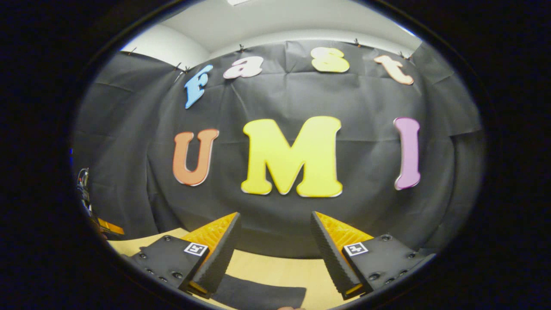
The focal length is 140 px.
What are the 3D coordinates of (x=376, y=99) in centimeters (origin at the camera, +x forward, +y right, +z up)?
(44.7, 45.5, 30.1)

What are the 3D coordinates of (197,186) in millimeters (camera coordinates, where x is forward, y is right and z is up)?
(554, -365, -148)

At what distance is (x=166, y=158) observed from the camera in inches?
24.70

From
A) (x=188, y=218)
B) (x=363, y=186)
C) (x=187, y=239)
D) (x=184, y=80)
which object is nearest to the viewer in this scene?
(x=187, y=239)

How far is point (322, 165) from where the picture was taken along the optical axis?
1.484 ft

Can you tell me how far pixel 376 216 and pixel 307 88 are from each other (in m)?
0.654

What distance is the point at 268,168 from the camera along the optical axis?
491 mm

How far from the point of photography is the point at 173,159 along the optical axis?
61.7cm

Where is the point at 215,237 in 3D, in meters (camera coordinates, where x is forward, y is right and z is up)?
(0.089, -0.050, -0.074)

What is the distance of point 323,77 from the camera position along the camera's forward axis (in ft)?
1.713

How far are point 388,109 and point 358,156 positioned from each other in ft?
1.010

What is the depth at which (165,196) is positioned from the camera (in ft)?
1.934

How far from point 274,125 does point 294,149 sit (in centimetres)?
13.6

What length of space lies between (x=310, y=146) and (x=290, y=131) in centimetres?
9.6

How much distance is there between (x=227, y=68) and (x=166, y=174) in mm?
824

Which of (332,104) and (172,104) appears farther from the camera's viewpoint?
(172,104)

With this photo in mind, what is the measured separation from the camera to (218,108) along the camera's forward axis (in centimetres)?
60.2

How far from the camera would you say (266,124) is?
1.712 feet

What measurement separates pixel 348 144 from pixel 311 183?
20.7cm

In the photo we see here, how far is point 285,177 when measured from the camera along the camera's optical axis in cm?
47.1

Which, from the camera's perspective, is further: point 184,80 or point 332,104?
point 184,80

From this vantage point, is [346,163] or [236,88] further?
[236,88]

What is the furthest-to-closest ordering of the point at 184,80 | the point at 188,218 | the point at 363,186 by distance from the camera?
the point at 184,80 > the point at 188,218 > the point at 363,186
